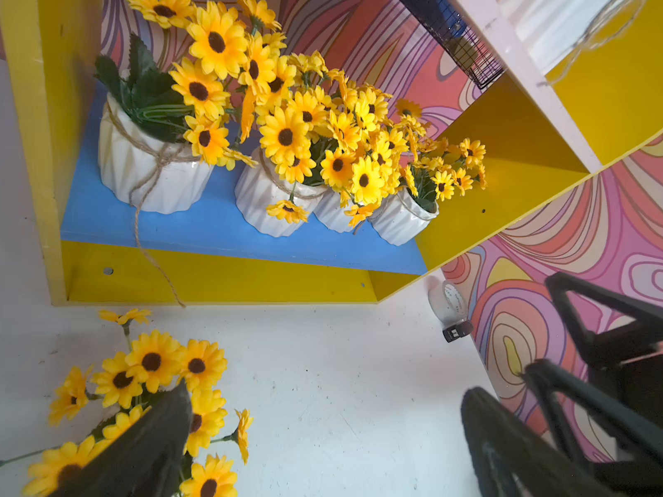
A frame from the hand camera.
Query: sideways move needed to align with the blue board near (211,228)?
Result: 11.7 cm to the left
Query: how much do we shift the wrist sideways to center the fingers on the dangling twine near (595,25)
Result: 18.8 cm to the right
Query: To line the hand up with the white ribbed sunflower pot near (125,162), how far left or right, and how far up or down?
Result: 15.6 cm to the left / 4.4 cm up
Query: how far do the fingers have to go forward to get to the dangling twine near (595,25)
Result: 17.4 cm
Query: How far is it, along the gripper's heading, from the fingertips to the white ribbed sunflower pot near (125,162)?
Result: 15.8 cm
Query: Robot, how far forward along the approach axis is the blue board near (211,228) from your fingertips?
Result: 20.1 cm
Query: Is the dangling twine near (595,25) higher or lower than the gripper's aim point in the wrist camera, and by what distance?
Result: 12.9 cm up
